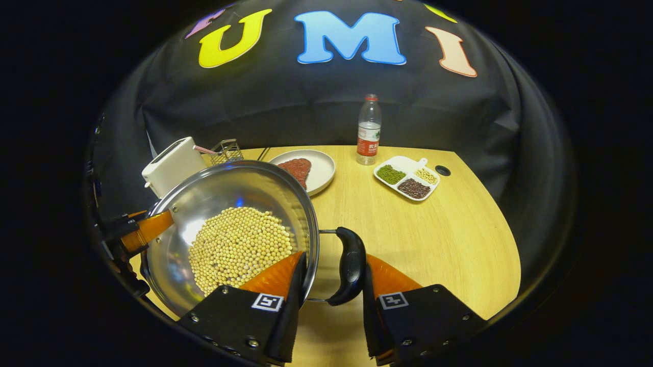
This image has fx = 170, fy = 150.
Prompt: Work out how far the surface at (x=224, y=100) is from the camera's viewpoint.
Response: about 45.4 centimetres

Prompt: How much distance separates the camera from the surface at (x=420, y=243)?
Response: about 25.8 centimetres

Prompt: The surface at (x=342, y=113): less than 30 centimetres from camera?
Response: nope

Prompt: What's the camera-distance offset of the surface at (x=217, y=122) beyond the surface at (x=192, y=221)?
Response: about 31.8 centimetres

Prompt: What depth would a depth sensor at the camera report for the surface at (x=329, y=132)?
Response: about 54.7 centimetres

Prompt: Where along the depth axis is the surface at (x=361, y=109), counting from the camera?
Response: about 37.9 centimetres

Prompt: I want to know how far the surface at (x=217, y=122) is from the surface at (x=420, y=243).
Response: about 80.6 centimetres

